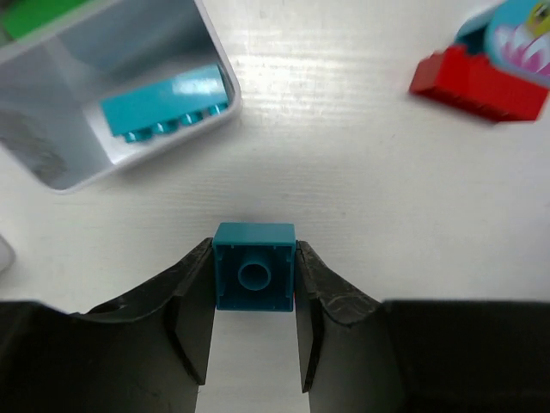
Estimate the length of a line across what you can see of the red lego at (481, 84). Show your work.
True span ≈ 6.8 cm
Edges: (419, 63), (542, 106)
Span in pixels = √((542 − 419)² + (106 − 63)²) = 130 px
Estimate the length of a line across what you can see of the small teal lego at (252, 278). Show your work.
True span ≈ 3.6 cm
Edges: (252, 309), (254, 222)
Span in pixels = √((254 − 252)² + (309 − 222)²) = 87 px
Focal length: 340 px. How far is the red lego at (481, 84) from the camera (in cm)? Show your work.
Depth = focal length × true span ÷ span in pixels = 340 × 6.8 ÷ 130 = 17.8 cm
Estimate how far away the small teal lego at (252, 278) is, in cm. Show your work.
Depth = focal length × true span ÷ span in pixels = 340 × 3.6 ÷ 87 = 14.1 cm
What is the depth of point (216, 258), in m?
0.131
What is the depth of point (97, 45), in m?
0.135
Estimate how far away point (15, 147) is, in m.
0.135
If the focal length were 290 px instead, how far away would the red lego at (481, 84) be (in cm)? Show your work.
Depth = focal length × true span ÷ span in pixels = 290 × 6.8 ÷ 130 = 15.2 cm
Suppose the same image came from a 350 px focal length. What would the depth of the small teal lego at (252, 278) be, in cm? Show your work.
Depth = focal length × true span ÷ span in pixels = 350 × 3.6 ÷ 87 = 14.5 cm
